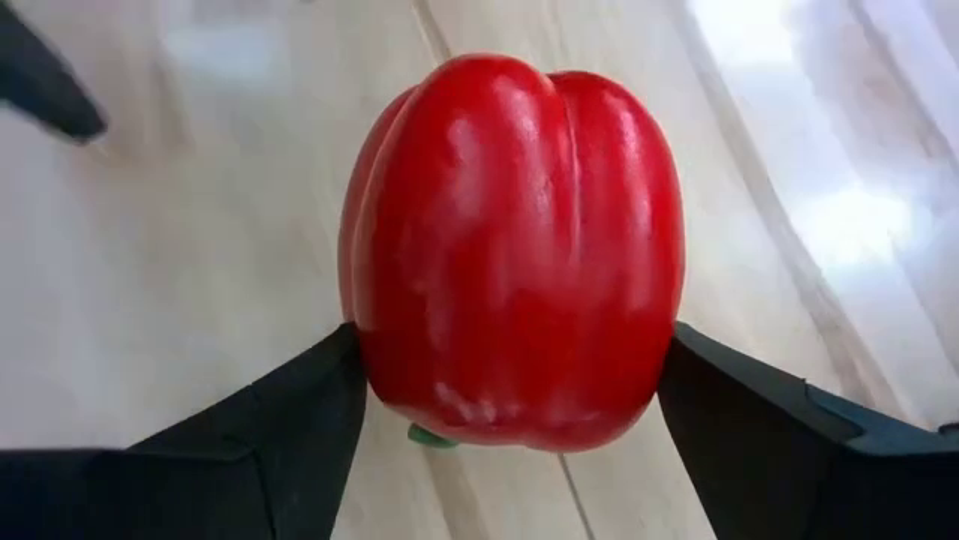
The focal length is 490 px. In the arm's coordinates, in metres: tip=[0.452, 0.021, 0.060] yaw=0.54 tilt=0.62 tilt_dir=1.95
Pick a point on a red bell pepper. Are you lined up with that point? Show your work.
Red bell pepper: pixel (511, 233)
Spot straight below the gripper: (523, 349)
Gap right in the picture ~ -0.009 m
Gap up in the picture ~ 0.016 m
Picture right, in the arm's axes = (cos(yaw), sin(yaw)) = (cos(0.54), sin(0.54)) = (0.858, 0.514)
Picture up, in the arm's axes = (-sin(yaw), cos(yaw)) = (-0.514, 0.858)
Move = gap right * picture right + gap up * picture up = -0.009 * (0.858, 0.514) + 0.016 * (-0.514, 0.858) = (-0.016, 0.009) m
New position = tip + move = (0.452, 0.021) + (-0.016, 0.009) = (0.436, 0.030) m
Length of the move = sqrt((-0.016)**2 + 0.009**2) = 0.018 m
Lined up (within 0.02 m)? 0.018 < 0.02, so yes
